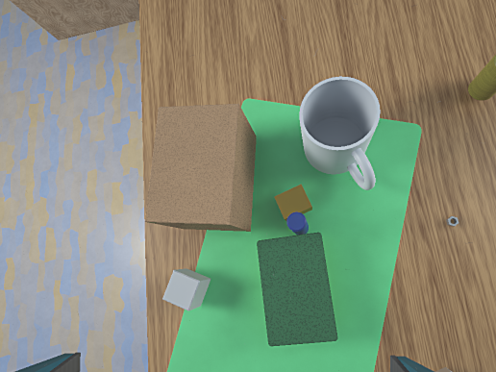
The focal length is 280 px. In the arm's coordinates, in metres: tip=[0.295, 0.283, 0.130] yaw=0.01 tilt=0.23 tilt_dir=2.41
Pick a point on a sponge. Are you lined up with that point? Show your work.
Sponge: at (296, 290)
Going straight down, the gripper lands at: (291, 290)
Offset right in the image: about 0.005 m
Offset up in the image: about 0.000 m
Image right, in the arm's axes = (cos(yaw), sin(yaw)) = (cos(0.01), sin(0.01)) = (1.000, 0.010)
Image up, in the arm's axes = (-sin(yaw), cos(yaw)) = (-0.010, 1.000)
Move = offset right * image right + offset up * image up = 0.005 * (1.000, 0.010) + 0.000 * (-0.010, 1.000) = (0.005, 0.000) m
Goal = tip + move = (0.295, 0.283) + (0.005, 0.000) = (0.300, 0.283) m
Length of the move = sqrt(0.005^2 + 0.000^2) = 0.005 m
Lined up (within 0.02 m)? 0.005 < 0.02, so yes
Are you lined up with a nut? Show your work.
Nut: at (454, 218)
Going straight down, the gripper lands at: (291, 290)
Offset right in the image: about 0.173 m
Offset up in the image: about 0.076 m
Image right, in the arm's axes = (cos(yaw), sin(yaw)) = (cos(0.01), sin(0.01)) = (1.000, 0.010)
Image up, in the arm's axes = (-sin(yaw), cos(yaw)) = (-0.010, 1.000)
Move = offset right * image right + offset up * image up = 0.173 * (1.000, 0.010) + 0.076 * (-0.010, 1.000) = (0.172, 0.078) m
Goal = tip + move = (0.295, 0.283) + (0.172, 0.078) = (0.467, 0.361) m
Length of the move = sqrt(0.172^2 + 0.078^2) = 0.189 m
Lined up (within 0.02 m)? 0.189 >= 0.02, so no
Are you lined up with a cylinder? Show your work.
Cylinder: at (297, 223)
Going straight down, the gripper lands at: (291, 290)
Offset right in the image: about 0.009 m
Offset up in the image: about 0.067 m
Image right, in the arm's axes = (cos(yaw), sin(yaw)) = (cos(0.01), sin(0.01)) = (1.000, 0.010)
Image up, in the arm's axes = (-sin(yaw), cos(yaw)) = (-0.010, 1.000)
Move = offset right * image right + offset up * image up = 0.009 * (1.000, 0.010) + 0.067 * (-0.010, 1.000) = (0.008, 0.067) m
Goal = tip + move = (0.295, 0.283) + (0.008, 0.067) = (0.303, 0.350) m
Length of the move = sqrt(0.008^2 + 0.067^2) = 0.067 m
Lined up (within 0.02 m)? 0.067 >= 0.02, so no
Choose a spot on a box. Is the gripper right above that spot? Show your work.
Box: at (202, 168)
Going straight down, the gripper lands at: (291, 290)
Offset right in the image: about -0.083 m
Offset up in the image: about 0.120 m
Image right, in the arm's axes = (cos(yaw), sin(yaw)) = (cos(0.01), sin(0.01)) = (1.000, 0.010)
Image up, in the arm's axes = (-sin(yaw), cos(yaw)) = (-0.010, 1.000)
Move = offset right * image right + offset up * image up = -0.083 * (1.000, 0.010) + 0.120 * (-0.010, 1.000) = (-0.084, 0.119) m
Goal = tip + move = (0.295, 0.283) + (-0.084, 0.119) = (0.211, 0.402) m
Length of the move = sqrt((-0.084)^2 + 0.119^2) = 0.146 m
Lined up (within 0.02 m)? 0.146 >= 0.02, so no
